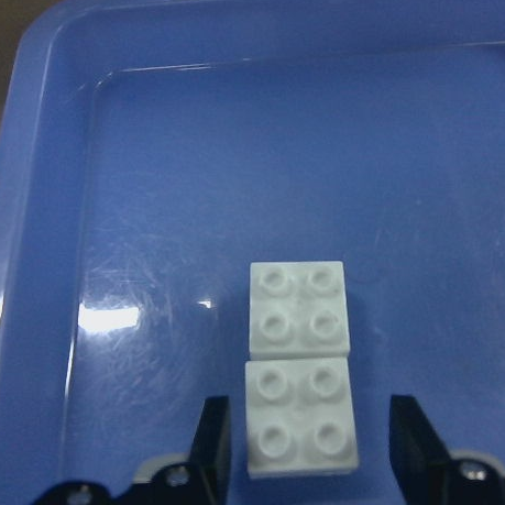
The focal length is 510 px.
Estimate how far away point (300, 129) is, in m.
0.232
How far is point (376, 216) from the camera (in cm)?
20.9
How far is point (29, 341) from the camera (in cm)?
16.5
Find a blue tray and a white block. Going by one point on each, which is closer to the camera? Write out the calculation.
Blue tray: at (417, 131), depth ≈ 23.0 cm
White block: at (297, 399), depth ≈ 15.5 cm
Comparison: 15.5 < 23.0
Closer to the camera: white block
